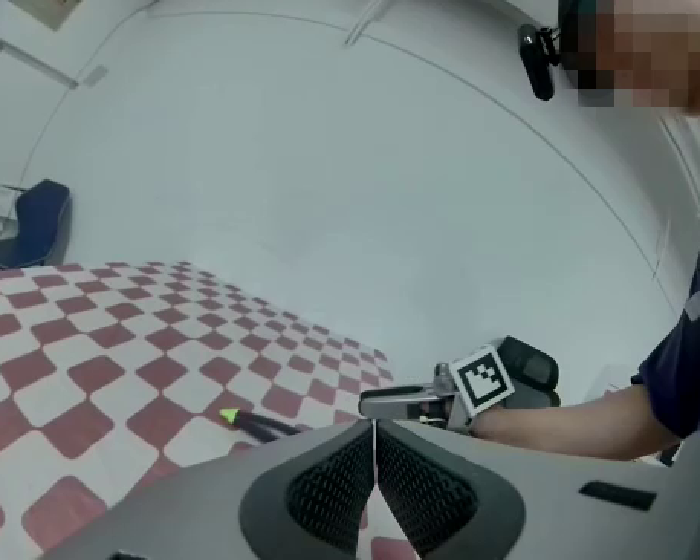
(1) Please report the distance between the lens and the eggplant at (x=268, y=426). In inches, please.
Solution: It's about 11.7 inches away.
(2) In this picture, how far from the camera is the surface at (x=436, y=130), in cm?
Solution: Maybe 89.3 centimetres.
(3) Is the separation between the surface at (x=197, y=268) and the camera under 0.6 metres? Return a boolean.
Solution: False
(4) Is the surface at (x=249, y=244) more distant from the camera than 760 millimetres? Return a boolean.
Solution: True
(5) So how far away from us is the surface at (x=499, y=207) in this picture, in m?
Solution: The depth is 0.900 metres.
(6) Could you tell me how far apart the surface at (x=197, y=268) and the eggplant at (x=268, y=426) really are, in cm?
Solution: Looks like 91.0 centimetres.
